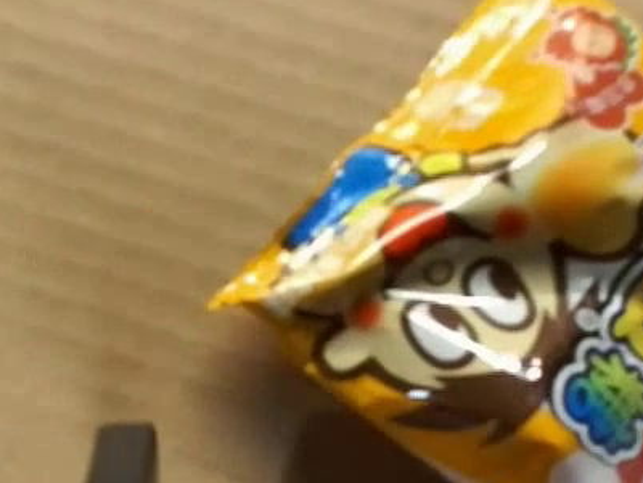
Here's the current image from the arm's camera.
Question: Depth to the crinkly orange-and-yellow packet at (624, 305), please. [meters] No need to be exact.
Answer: 0.18

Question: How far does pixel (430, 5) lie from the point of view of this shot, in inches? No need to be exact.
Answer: 9

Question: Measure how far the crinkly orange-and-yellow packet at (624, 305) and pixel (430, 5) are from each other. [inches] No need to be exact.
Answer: 3

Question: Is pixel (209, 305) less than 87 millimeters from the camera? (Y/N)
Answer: N

